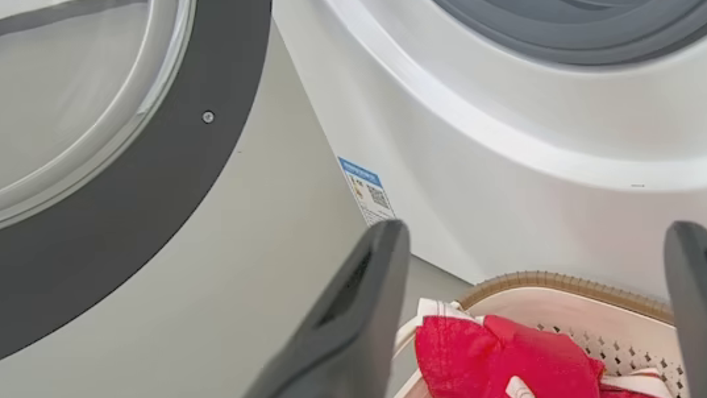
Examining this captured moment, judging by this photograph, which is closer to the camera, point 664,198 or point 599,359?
point 664,198

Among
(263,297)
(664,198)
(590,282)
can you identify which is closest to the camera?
(664,198)

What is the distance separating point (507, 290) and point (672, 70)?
225 millimetres

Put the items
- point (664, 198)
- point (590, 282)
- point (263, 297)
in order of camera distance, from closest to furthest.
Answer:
point (664, 198) < point (590, 282) < point (263, 297)

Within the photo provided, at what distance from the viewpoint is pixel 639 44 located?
33.3 cm

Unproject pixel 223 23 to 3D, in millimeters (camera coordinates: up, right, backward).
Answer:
(134, -96, -509)

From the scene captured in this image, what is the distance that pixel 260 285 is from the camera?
824 mm

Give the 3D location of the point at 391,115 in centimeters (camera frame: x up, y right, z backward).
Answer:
(7.4, 3.4, -56.8)

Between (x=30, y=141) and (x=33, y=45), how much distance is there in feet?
0.213

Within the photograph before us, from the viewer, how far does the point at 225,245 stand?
906 millimetres

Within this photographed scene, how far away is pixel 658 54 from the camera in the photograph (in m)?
0.333

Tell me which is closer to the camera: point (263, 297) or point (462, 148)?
point (462, 148)

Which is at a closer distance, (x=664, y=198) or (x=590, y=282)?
(x=664, y=198)

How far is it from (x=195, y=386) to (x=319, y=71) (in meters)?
0.355

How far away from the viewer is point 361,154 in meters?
0.668

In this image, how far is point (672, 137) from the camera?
1.166 ft

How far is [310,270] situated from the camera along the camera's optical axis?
814 mm

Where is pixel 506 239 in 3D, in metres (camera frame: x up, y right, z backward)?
(-0.036, 0.132, -0.550)

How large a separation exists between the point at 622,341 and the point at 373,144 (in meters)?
0.297

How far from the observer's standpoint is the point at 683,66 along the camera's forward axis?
32.1cm

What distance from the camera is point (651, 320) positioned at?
16.96 inches

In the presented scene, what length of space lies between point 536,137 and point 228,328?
468 millimetres

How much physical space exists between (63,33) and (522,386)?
381mm
